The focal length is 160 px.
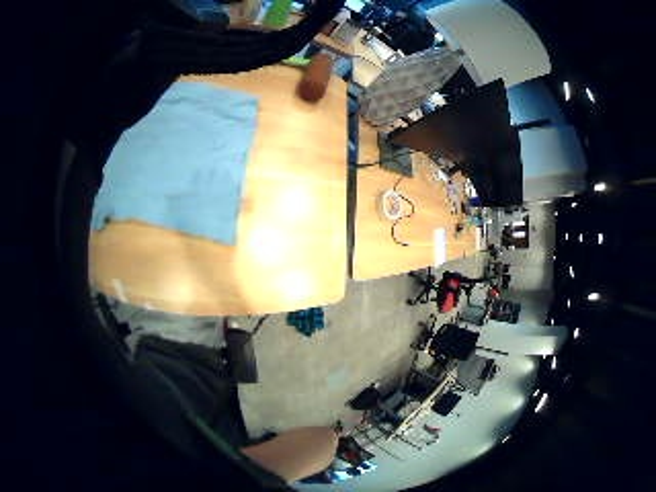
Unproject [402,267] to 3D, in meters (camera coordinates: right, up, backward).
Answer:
(0.340, -0.207, -0.701)

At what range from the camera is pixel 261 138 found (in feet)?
1.212

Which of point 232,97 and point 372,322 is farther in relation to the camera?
point 372,322

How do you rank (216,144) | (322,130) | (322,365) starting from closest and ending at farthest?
(216,144)
(322,130)
(322,365)

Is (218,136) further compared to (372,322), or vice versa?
(372,322)

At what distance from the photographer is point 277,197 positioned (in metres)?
0.391

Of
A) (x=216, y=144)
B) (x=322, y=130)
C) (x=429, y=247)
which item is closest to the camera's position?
(x=216, y=144)

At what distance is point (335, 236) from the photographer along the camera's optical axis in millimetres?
464

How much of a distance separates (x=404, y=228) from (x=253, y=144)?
0.694 meters

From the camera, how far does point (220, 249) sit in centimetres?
32.3

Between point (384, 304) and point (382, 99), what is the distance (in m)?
1.907

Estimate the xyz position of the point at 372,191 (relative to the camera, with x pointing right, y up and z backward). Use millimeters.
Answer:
(162, 130, -614)

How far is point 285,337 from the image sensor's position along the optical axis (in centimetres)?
116.3

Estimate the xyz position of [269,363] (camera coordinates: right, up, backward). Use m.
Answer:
(-0.553, -1.254, -1.054)

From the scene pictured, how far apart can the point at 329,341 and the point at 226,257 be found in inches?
58.96

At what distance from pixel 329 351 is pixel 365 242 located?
4.713 feet

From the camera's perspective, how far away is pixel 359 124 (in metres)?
0.602

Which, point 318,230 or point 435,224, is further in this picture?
point 435,224

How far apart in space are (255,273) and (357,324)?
1.561 meters

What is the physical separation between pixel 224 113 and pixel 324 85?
0.974ft

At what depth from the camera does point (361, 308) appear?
152.7 cm

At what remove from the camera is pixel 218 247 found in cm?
32.1

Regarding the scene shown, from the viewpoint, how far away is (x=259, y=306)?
358 millimetres
